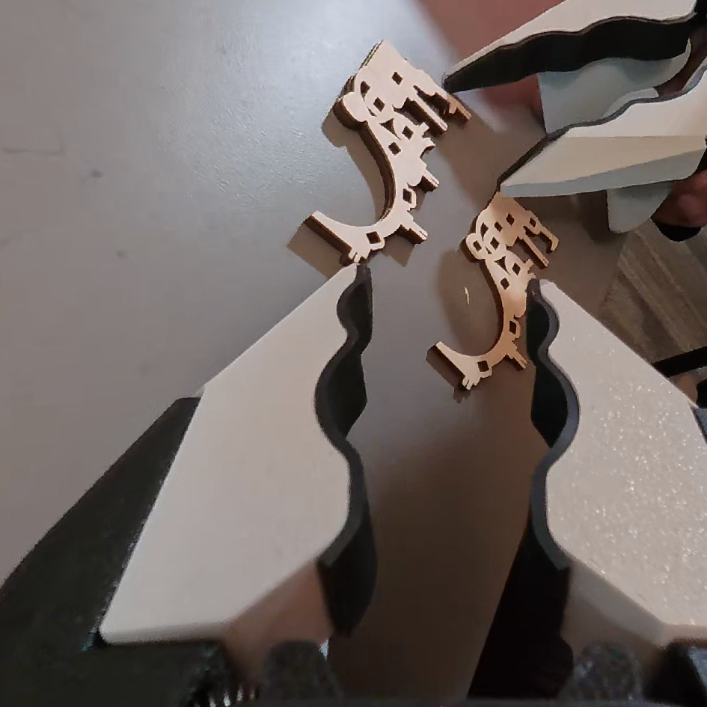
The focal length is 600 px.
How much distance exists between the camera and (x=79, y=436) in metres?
0.120

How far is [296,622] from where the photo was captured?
0.228 feet

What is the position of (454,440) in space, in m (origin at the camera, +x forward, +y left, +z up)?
(0.168, -0.031, -0.024)

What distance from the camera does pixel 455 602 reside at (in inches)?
5.97

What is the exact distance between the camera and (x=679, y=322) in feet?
6.045

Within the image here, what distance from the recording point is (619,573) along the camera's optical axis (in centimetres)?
6.5

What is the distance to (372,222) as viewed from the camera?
0.175 metres

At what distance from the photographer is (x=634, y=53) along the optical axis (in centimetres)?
20.7

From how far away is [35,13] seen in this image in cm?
13.9

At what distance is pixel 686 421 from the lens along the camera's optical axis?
0.271 feet

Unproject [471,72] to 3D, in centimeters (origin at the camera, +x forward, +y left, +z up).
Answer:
(20.4, -4.4, 9.9)
